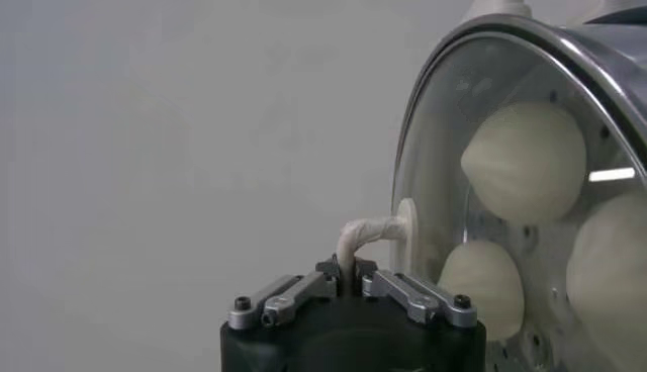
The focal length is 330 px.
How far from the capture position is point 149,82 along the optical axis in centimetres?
51.0

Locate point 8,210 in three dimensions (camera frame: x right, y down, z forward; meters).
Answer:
(-0.420, 0.031, 0.437)

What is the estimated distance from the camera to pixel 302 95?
20.80 inches

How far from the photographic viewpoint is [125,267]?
1.479 ft

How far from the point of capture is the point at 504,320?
10.02 inches

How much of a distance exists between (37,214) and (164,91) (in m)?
0.241

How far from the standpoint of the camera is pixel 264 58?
53.7 cm

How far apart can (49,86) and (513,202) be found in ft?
1.981

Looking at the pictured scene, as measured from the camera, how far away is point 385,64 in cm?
54.3

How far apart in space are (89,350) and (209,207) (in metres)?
0.234

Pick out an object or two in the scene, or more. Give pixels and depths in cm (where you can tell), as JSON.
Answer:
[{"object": "lid", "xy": [430, 181]}, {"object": "baozi", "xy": [523, 162], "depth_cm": 19.4}]

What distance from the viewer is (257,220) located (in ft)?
1.595

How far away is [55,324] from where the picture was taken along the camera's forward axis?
42.4 centimetres

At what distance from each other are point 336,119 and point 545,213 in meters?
0.365

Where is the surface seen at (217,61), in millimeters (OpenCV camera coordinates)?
(-172, -202, 530)
